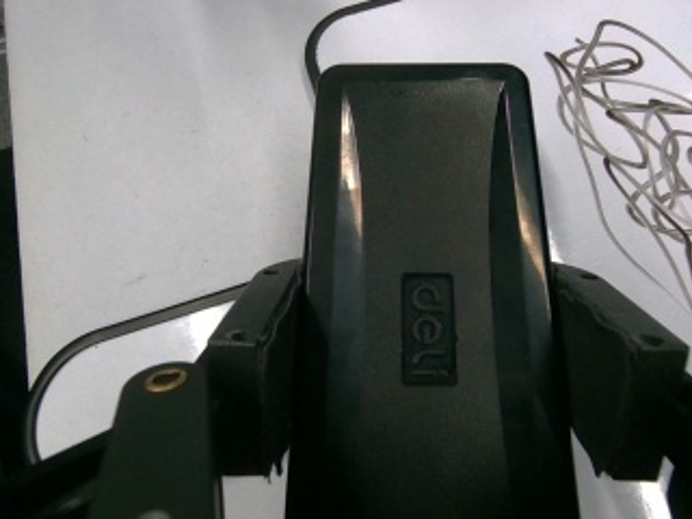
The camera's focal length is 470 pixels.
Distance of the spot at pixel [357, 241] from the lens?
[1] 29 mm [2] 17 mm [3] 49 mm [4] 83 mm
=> 4
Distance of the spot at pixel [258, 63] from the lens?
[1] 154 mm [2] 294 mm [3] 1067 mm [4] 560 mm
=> 1
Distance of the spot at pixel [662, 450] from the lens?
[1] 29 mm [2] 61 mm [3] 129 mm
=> 2
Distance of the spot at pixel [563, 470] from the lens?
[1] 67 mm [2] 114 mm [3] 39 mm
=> 1
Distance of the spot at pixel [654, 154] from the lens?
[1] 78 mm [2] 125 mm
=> 2
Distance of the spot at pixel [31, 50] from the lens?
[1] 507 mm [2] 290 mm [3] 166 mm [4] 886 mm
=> 3
